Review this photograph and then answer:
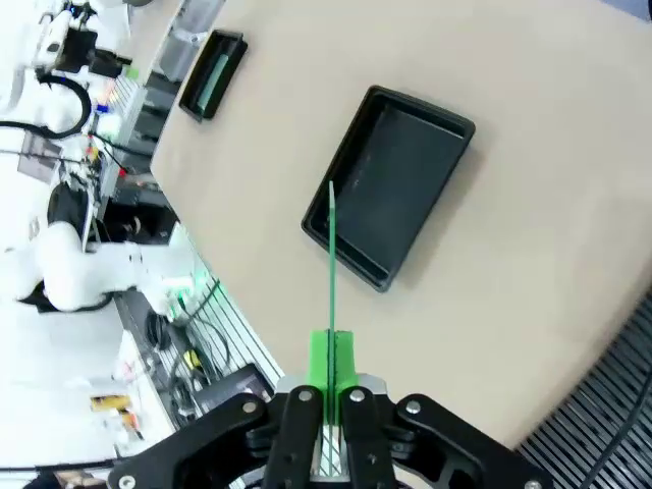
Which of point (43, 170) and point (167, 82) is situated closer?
point (167, 82)

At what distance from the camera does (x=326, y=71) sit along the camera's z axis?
467 mm

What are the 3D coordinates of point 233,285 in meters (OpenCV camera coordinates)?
(-0.147, 0.050, 0.572)

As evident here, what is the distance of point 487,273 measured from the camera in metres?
0.32

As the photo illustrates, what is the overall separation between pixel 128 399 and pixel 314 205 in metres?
1.17

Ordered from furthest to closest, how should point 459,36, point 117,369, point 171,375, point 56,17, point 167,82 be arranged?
point 167,82 > point 117,369 > point 171,375 > point 56,17 > point 459,36

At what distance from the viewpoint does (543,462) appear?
241 millimetres

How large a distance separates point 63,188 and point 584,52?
214.8cm

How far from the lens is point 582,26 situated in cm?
24.7

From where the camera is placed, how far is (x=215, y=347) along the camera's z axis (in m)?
0.84

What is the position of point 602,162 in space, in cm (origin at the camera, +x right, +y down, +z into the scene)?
(24.4, -8.1, 24.7)

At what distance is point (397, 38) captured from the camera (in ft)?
1.29

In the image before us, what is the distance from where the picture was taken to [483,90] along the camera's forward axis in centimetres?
32.5

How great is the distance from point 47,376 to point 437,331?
3079mm

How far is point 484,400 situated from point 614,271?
170 mm

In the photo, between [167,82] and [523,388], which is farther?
[167,82]

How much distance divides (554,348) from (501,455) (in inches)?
9.62

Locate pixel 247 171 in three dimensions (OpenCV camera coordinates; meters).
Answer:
(-0.125, -0.133, 0.567)

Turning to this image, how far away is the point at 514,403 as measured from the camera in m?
0.28

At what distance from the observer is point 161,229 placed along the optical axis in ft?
8.46

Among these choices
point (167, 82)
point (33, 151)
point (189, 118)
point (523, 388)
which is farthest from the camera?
point (33, 151)

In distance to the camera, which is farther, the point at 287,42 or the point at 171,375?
the point at 171,375

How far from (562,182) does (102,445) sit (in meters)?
3.00
